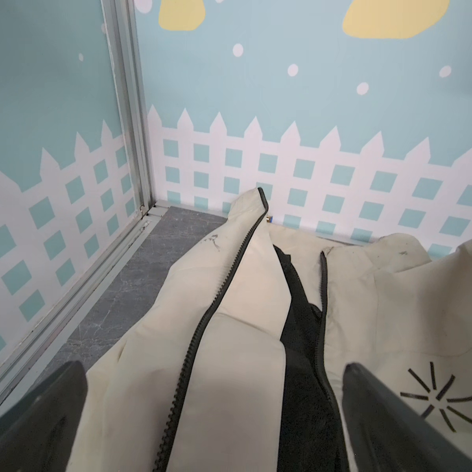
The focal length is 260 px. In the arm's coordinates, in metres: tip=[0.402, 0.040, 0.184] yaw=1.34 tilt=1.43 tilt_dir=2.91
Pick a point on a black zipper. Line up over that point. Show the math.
Black zipper: at (177, 404)
Going straight down, the gripper lands at: (208, 456)
Offset right in the image ≈ -0.019 m
Offset up in the image ≈ 0.022 m
Image right, in the arm's axes = (cos(yaw), sin(yaw)) = (cos(1.34), sin(1.34)) = (0.229, 0.973)
Image up, in the arm's axes = (-sin(yaw), cos(yaw)) = (-0.973, 0.229)
Move = offset right × image right + offset up × image up = -0.019 × (0.229, 0.973) + 0.022 × (-0.973, 0.229) = (-0.026, -0.013) m
Goal = tip + move = (0.402, 0.040) + (-0.026, -0.013) = (0.376, 0.027) m
Distance to move = √((-0.026)² + (-0.013)²) = 0.029 m
Lined up already (within 0.02 m)? 0.029 ≥ 0.02, so no
